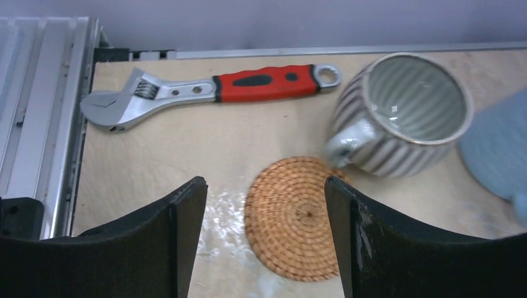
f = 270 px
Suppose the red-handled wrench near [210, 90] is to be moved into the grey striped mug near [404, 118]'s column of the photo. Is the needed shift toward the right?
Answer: yes
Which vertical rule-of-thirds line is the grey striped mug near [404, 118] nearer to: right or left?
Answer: right
